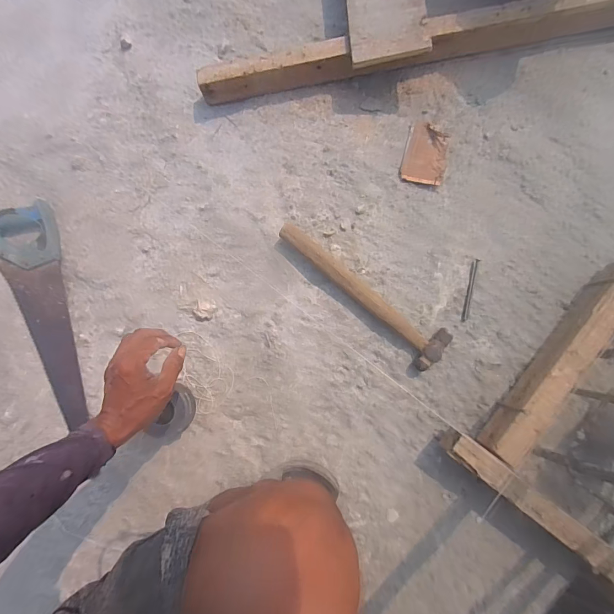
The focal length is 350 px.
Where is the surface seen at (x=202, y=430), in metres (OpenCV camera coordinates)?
(-0.187, 0.220, 0.623)

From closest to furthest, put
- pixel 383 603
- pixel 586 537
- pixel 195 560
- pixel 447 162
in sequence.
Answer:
pixel 195 560
pixel 586 537
pixel 383 603
pixel 447 162

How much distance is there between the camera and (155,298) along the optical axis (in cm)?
65.6

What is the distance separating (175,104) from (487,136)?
0.61 metres

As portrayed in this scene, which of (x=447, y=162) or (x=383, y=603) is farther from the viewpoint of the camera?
(x=447, y=162)

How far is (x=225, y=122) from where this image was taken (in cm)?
70.7

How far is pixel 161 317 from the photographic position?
650 mm

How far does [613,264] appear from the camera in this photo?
0.58 metres

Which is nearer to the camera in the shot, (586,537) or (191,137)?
(586,537)

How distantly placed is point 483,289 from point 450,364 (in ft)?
0.47

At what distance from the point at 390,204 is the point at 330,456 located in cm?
46.2

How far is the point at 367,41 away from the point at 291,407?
73.2cm

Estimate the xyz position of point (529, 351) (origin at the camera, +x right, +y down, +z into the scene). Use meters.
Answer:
(0.366, 0.074, 0.574)

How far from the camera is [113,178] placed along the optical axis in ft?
2.28

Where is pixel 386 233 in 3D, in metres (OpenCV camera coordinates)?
(0.144, -0.133, 0.632)

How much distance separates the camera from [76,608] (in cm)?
39.2

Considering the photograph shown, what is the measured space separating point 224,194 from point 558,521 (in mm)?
746

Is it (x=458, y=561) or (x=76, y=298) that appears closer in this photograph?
(x=458, y=561)

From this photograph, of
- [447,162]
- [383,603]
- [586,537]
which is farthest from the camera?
[447,162]

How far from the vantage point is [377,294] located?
2.004 ft

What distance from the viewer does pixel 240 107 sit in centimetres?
71.6

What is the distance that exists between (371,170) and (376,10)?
0.34 m

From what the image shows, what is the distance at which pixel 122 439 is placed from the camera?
42.2cm
